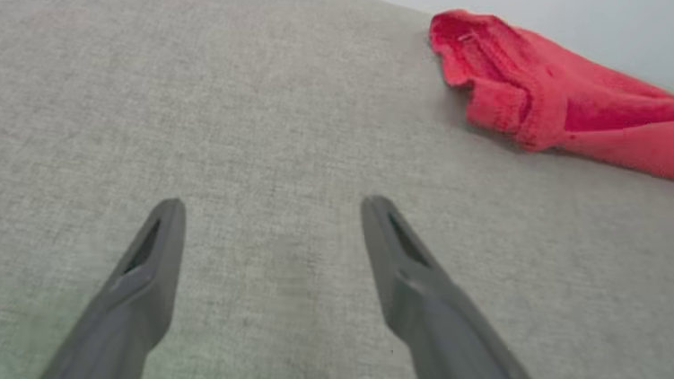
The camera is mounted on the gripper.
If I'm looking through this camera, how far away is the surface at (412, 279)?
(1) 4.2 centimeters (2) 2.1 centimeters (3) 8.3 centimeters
(3)
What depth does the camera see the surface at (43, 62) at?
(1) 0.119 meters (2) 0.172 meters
(2)
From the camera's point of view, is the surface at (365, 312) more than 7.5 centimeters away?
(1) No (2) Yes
(2)
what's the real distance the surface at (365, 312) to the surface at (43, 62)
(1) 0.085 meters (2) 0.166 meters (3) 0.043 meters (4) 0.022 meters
(2)
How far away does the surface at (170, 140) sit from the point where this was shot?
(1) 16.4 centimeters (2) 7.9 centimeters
(1)
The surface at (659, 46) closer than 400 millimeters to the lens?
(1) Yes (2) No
(2)
